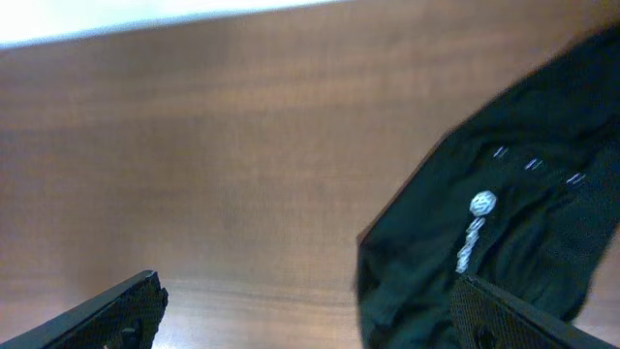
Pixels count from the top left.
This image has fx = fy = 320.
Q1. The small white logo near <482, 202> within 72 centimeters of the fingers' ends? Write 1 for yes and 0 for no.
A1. 1

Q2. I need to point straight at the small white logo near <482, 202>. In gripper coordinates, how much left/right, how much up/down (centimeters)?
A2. 20.1 centimeters right / 10.9 centimeters down

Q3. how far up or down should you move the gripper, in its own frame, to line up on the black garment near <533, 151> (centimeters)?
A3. 5.1 centimeters down

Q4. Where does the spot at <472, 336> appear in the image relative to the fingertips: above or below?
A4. Below

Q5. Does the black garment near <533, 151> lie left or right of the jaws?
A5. Right

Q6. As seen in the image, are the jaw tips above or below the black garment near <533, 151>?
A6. Below

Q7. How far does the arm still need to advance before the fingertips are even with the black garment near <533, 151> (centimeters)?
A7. Roughly 25.8 centimeters

